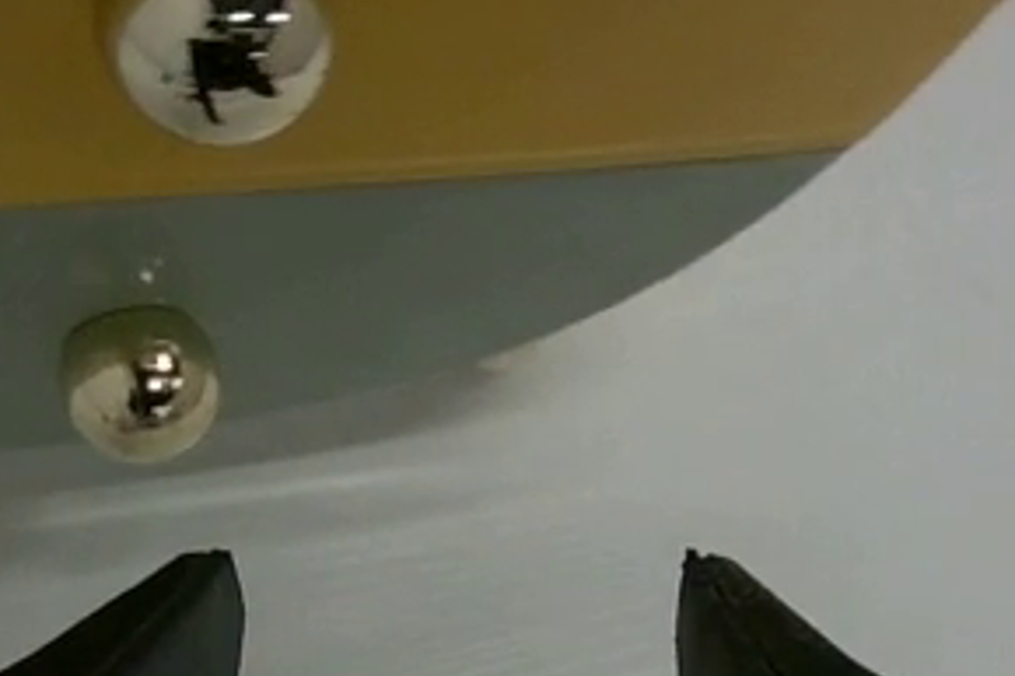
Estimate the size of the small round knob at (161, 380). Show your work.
True span ≈ 2.1 cm
Opposite edges: (67, 404), (216, 367)
Span in pixels = √((216 - 67)² + (404 - 367)²) = 154 px
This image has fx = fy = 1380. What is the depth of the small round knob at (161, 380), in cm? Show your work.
Depth = focal length × true span / span in pixels = 1380 × 2.1 / 154 = 18.8 cm
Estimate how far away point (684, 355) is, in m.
0.30
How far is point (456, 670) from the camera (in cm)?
25.5
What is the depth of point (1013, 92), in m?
0.38
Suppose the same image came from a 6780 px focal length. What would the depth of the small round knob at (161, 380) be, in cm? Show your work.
Depth = focal length × true span / span in pixels = 6780 × 2.1 / 154 = 92.5 cm
